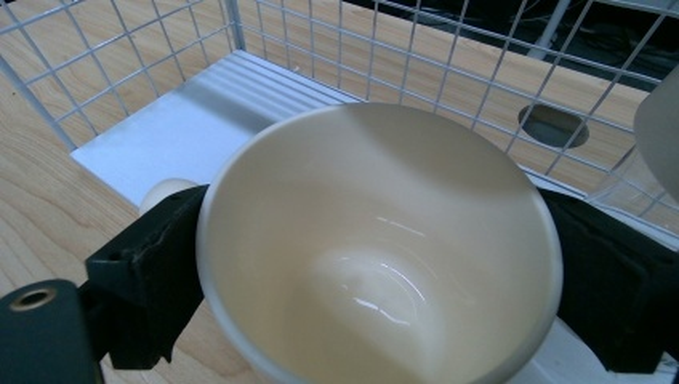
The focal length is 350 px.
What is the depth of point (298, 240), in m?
0.108
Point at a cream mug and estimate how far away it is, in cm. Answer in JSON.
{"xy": [378, 252], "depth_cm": 11.8}
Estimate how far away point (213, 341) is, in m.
0.166
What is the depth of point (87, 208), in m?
0.215
